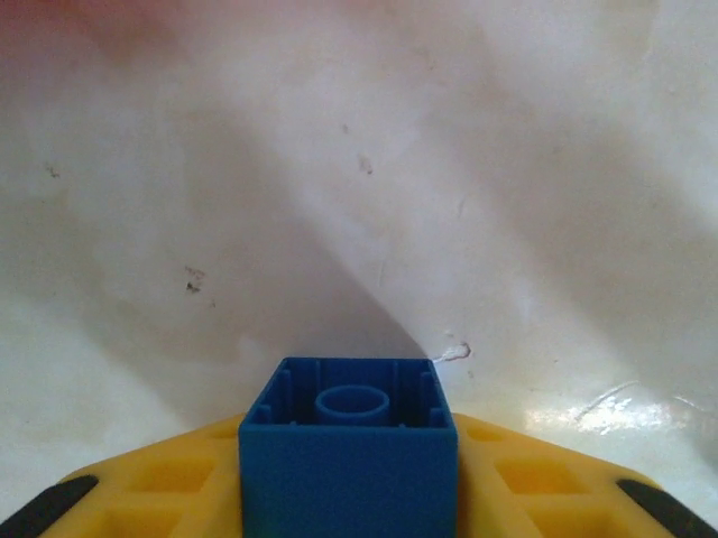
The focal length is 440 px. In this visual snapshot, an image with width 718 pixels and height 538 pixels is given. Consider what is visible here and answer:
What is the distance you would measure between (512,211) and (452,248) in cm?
1.4

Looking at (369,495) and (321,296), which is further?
(321,296)

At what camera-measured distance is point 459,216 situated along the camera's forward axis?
3.48 inches

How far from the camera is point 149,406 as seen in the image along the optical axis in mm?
99

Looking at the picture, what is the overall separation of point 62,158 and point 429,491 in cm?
9.7

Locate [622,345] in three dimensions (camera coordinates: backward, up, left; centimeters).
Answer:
(-8.9, -1.5, -5.5)

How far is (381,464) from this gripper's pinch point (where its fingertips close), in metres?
0.029

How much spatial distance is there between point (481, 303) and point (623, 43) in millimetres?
56

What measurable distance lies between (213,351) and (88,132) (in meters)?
0.053

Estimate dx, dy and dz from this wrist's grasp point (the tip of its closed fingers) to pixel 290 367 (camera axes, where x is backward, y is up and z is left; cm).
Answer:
(0.3, 1.5, 1.3)

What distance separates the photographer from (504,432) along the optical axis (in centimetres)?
8.0

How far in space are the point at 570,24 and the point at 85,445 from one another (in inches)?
5.36

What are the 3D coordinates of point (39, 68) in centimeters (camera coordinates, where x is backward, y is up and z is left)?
(-9.1, 4.2, 6.5)

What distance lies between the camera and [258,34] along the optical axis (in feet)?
0.284

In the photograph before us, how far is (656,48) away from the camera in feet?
0.269

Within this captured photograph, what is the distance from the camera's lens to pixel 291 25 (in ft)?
0.282

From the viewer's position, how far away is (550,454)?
7.1 cm

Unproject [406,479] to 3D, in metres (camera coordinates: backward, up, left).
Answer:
(-0.065, -0.031, -0.008)

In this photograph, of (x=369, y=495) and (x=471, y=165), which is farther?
(x=471, y=165)

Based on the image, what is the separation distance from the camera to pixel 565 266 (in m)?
0.088

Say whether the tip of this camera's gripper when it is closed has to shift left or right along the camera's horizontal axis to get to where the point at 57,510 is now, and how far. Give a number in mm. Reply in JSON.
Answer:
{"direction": "left", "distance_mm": 38}

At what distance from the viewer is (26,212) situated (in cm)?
9.5

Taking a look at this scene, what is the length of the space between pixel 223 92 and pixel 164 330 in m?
0.052
